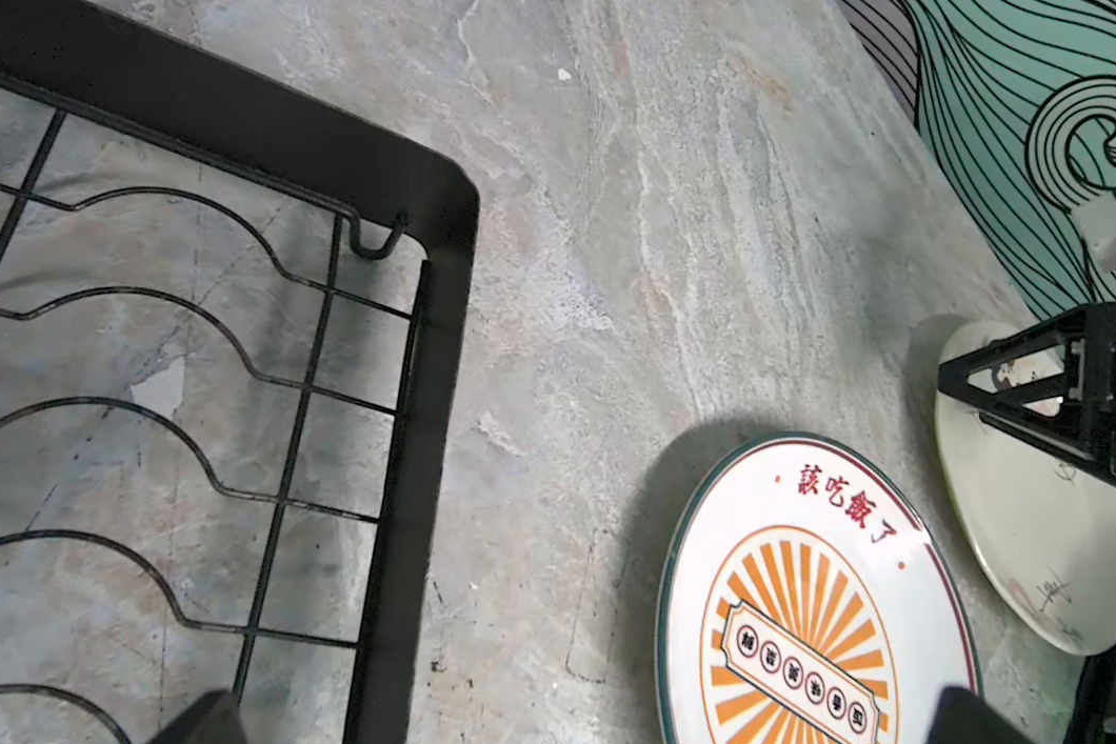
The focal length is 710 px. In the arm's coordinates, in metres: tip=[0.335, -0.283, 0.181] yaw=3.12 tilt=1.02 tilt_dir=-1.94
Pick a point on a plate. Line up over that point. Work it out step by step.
Plate: at (814, 643)
Where the gripper would land: (356, 697)
Error right in the image: about 0.218 m
Error up in the image: about 0.020 m
Image right, in the arm's axes = (cos(yaw), sin(yaw)) = (cos(3.12), sin(3.12)) = (-1.000, 0.022)
Image up, in the arm's axes = (-sin(yaw), cos(yaw)) = (-0.022, -1.000)
Move = error right * image right + error up * image up = 0.218 * (-1.000, 0.022) + 0.020 * (-0.022, -1.000) = (-0.218, -0.015) m
Target = tip + move = (0.335, -0.283) + (-0.218, -0.015) = (0.117, -0.298) m
Distance to move = sqrt((-0.218)^2 + (-0.015)^2) = 0.219 m
Lined up to begin with (within 0.02 m)? 0.219 >= 0.02, so no
